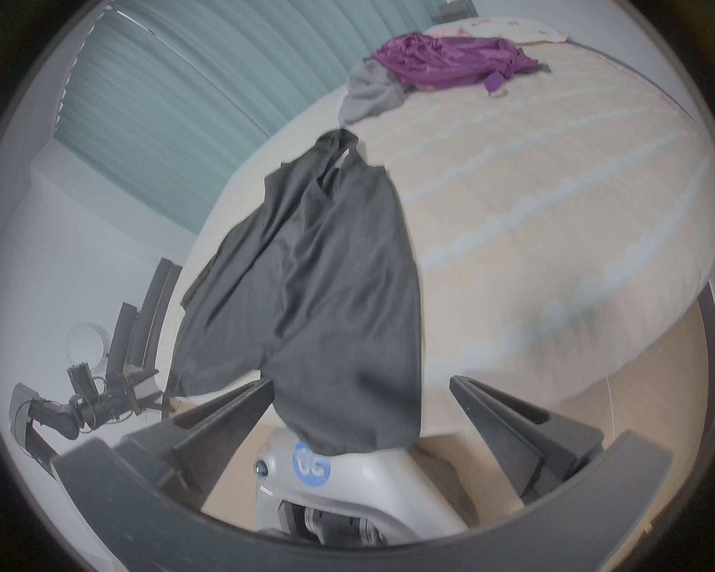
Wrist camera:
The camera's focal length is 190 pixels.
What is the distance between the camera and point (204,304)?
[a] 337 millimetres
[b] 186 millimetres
a
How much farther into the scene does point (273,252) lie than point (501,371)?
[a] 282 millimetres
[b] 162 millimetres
b
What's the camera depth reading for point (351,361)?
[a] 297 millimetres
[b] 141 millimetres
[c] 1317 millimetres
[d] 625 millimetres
b
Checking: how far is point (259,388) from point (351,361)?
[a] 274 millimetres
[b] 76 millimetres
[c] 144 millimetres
b
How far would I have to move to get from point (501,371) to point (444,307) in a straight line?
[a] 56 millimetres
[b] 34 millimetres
a
